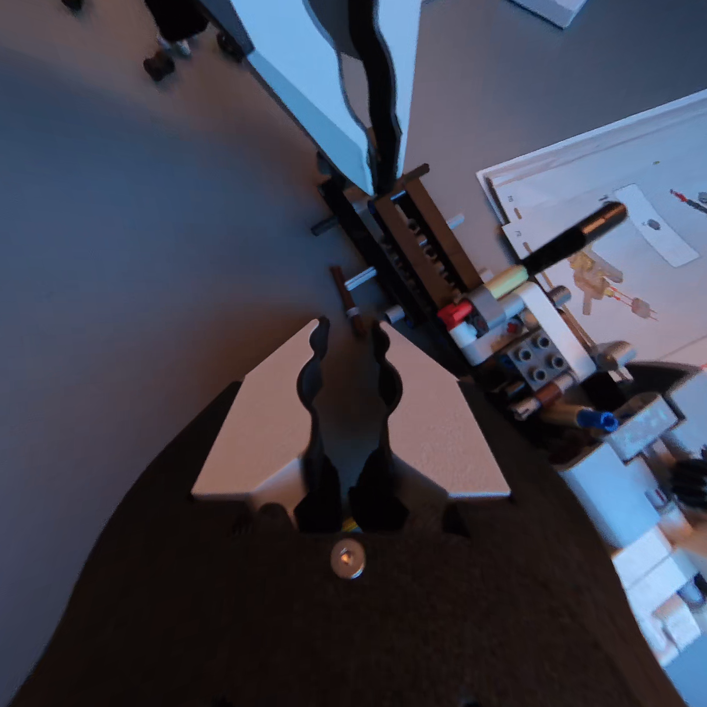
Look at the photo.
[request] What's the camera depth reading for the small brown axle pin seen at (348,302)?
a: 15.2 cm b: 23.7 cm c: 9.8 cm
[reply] a: 15.2 cm
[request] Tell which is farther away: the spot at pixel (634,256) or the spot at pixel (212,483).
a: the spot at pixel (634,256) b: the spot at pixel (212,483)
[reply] a: the spot at pixel (634,256)
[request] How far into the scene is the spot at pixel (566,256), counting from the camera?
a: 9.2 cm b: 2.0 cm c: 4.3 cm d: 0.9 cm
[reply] a: 9.2 cm
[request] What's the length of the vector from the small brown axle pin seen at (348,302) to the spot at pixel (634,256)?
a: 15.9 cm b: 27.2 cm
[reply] a: 15.9 cm
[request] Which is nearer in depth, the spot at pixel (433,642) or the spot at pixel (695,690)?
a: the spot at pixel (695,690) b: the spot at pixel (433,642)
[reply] b: the spot at pixel (433,642)
